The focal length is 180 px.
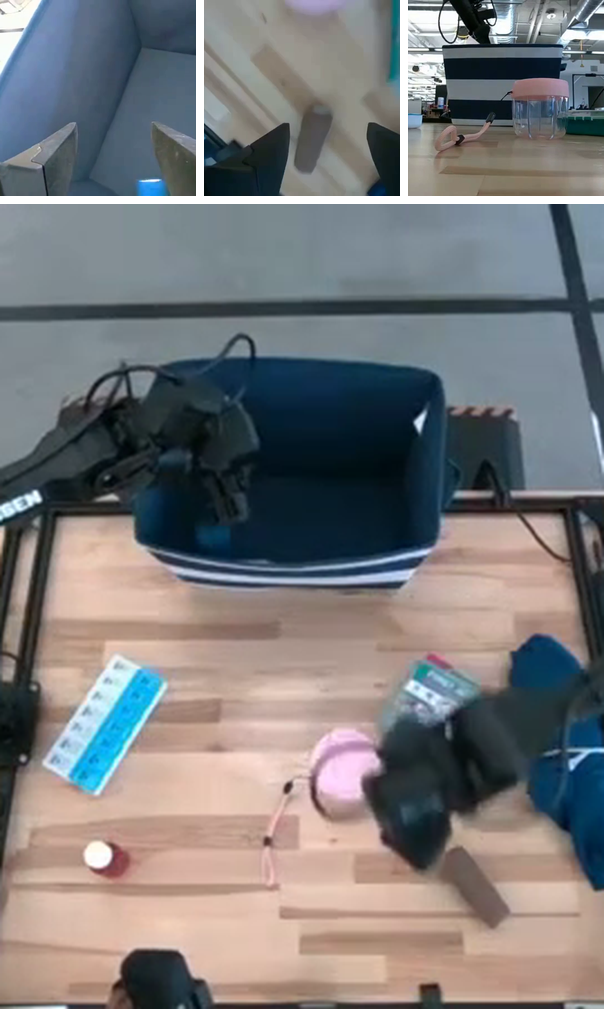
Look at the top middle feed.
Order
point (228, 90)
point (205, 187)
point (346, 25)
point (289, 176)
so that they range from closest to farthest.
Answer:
point (205, 187), point (346, 25), point (228, 90), point (289, 176)

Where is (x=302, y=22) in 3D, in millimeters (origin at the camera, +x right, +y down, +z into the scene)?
(1, -103, 242)

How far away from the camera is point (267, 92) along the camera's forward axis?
0.282 meters

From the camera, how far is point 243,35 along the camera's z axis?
25.7 cm

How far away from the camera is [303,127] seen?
10.95 inches

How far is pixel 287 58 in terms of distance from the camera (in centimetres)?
26.1

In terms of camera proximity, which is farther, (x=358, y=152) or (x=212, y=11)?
(x=358, y=152)

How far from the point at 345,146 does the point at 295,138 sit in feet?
0.283

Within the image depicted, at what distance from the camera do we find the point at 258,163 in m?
0.061

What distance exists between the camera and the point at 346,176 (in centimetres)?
32.1

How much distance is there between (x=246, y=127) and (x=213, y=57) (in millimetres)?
122

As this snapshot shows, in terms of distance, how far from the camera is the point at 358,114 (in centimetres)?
27.8

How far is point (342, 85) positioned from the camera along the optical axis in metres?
0.265

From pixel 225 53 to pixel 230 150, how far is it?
16.8 cm

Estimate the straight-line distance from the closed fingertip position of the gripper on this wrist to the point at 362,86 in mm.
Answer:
175

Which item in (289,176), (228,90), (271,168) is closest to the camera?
(271,168)

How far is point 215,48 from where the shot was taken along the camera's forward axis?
0.268m

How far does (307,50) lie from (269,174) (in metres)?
0.208

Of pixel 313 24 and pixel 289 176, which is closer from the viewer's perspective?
pixel 313 24

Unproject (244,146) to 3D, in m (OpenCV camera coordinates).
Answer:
(-0.103, 0.088, 0.323)

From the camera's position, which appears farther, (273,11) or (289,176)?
(289,176)

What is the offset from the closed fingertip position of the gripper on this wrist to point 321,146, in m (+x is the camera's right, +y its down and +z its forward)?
(0.015, 0.057, 0.170)

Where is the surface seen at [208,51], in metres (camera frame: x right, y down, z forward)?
(-0.139, -0.069, 0.270)

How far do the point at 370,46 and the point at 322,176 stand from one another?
0.243 meters

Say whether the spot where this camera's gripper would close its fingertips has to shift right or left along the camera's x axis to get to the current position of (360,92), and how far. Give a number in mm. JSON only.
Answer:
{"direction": "right", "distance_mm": 72}

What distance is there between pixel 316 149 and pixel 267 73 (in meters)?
0.139

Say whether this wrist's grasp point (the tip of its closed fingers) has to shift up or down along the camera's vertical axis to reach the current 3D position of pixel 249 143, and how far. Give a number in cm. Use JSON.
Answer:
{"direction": "down", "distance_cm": 6.2}
